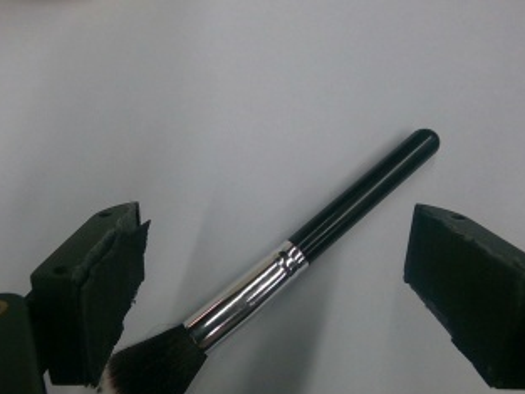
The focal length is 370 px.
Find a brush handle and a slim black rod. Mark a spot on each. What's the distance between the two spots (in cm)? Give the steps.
Brush handle: at (232, 307), depth: about 12.4 cm
Slim black rod: at (343, 213), depth: about 13.3 cm
Gap in the image plane: about 5.1 cm
Depth gap = 13.3 - 12.4 = 0.9 cm
Distance = sqrt(gap in the image plane^2 + depth gap^2) = sqrt(5.1^2 + 0.9^2) = 5.2 cm
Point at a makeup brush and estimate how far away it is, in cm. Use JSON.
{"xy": [153, 369], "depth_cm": 11.3}
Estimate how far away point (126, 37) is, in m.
0.160
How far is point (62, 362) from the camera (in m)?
0.066
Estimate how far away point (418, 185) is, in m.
0.149
